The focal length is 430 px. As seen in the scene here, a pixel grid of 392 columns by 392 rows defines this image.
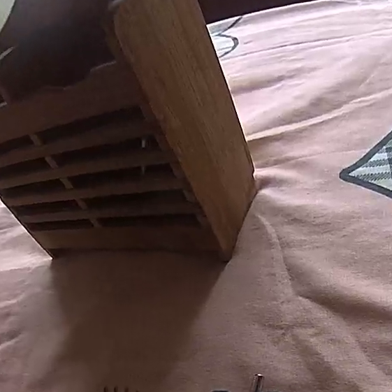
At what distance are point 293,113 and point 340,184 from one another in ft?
0.30

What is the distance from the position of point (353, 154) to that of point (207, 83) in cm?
10.2

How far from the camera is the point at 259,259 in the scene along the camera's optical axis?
0.21 m

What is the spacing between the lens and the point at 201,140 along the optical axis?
20.1 cm

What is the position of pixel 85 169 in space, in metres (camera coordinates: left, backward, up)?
(0.055, -0.212, 0.015)

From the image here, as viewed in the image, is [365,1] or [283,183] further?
[365,1]

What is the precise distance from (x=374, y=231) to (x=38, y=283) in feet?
0.69

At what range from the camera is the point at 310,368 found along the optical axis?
156 mm

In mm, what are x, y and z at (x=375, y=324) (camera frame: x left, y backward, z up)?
(-73, -158, -50)

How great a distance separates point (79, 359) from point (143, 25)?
16.3 centimetres

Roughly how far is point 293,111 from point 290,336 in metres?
0.19

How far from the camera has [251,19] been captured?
1.692 feet

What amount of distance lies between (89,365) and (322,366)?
0.12 meters

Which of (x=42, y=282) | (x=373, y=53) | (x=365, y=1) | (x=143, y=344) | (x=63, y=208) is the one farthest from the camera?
(x=365, y=1)

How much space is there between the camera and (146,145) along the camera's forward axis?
18.8cm

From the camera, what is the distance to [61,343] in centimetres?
22.1

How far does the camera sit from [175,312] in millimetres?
207

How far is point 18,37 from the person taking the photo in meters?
0.24

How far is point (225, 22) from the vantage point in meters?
0.54

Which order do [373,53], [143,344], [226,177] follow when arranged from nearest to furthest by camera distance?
1. [143,344]
2. [226,177]
3. [373,53]

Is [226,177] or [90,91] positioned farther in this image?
[226,177]

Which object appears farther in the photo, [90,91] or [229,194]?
[229,194]

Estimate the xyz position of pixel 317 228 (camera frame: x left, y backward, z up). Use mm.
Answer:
(-62, -213, -16)
